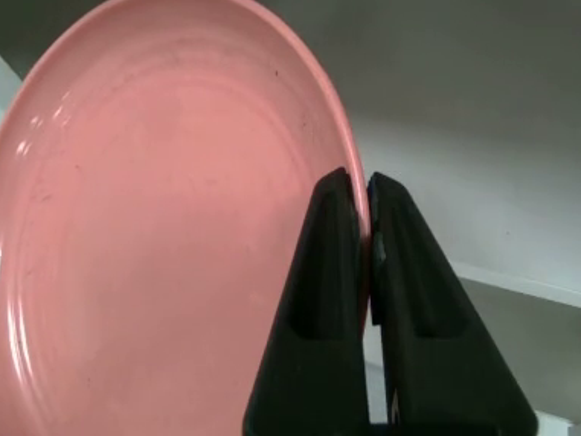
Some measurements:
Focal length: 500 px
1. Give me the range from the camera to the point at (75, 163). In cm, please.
The camera is 18.8 centimeters from the point at (75, 163).
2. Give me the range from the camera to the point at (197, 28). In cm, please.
The camera is 15.3 centimeters from the point at (197, 28).
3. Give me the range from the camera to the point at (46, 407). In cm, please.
The camera is 18.3 centimeters from the point at (46, 407).
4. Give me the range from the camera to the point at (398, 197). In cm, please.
The camera is 10.7 centimeters from the point at (398, 197).
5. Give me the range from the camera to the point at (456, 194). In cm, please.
The camera is 25.3 centimeters from the point at (456, 194).
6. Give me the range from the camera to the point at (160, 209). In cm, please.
The camera is 17.0 centimeters from the point at (160, 209).
